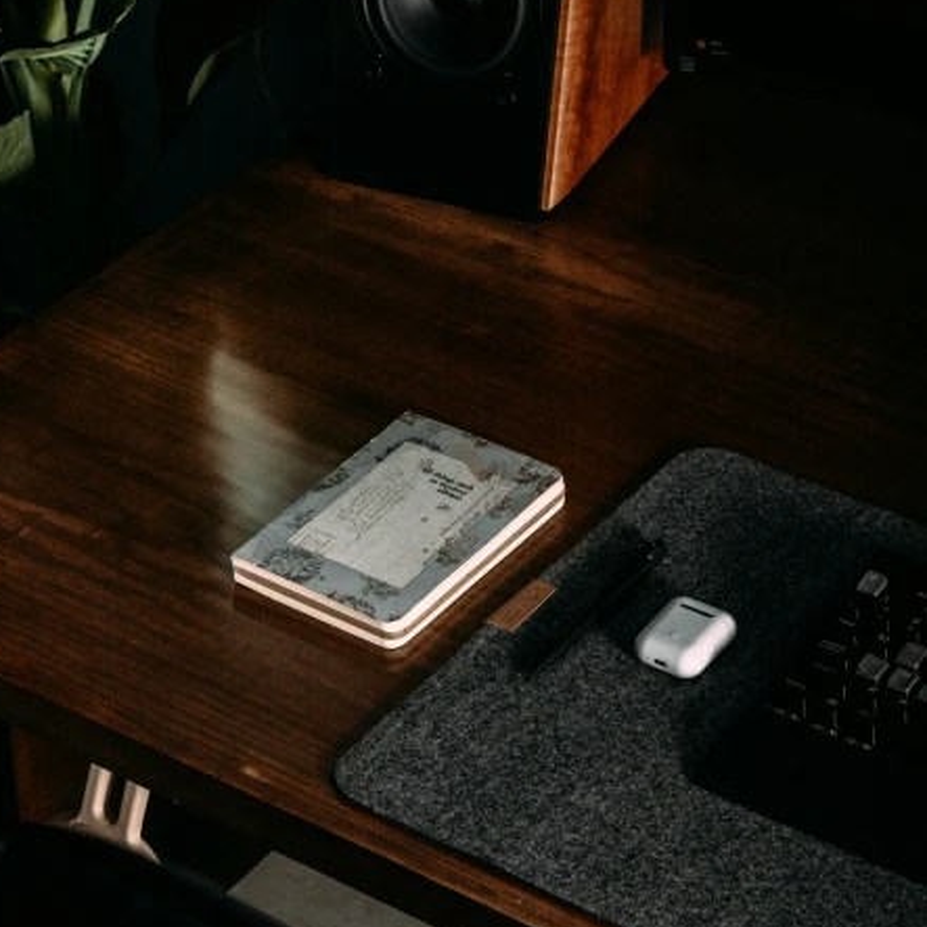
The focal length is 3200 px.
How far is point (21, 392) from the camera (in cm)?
185.0
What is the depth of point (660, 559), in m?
1.717
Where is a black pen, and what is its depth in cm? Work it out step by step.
Position in the image: (601, 603)
Edges: (530, 674), (662, 540)
Size in pixels = √((662 - 530)² + (674 - 540)²) = 188 px
Real size ≈ 9.9 cm
Distance = focal length × real size / size in pixels = 3200 × 9.9 / 188 = 168.5 cm
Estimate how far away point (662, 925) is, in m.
1.523
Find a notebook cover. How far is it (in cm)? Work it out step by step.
Position in the image: (400, 524)
Edges: (254, 586), (547, 465)
Size in pixels = √((547 - 254)² + (586 - 465)²) = 317 px
Real size ≈ 17.1 cm
Distance = focal length × real size / size in pixels = 3200 × 17.1 / 317 = 172.6 cm
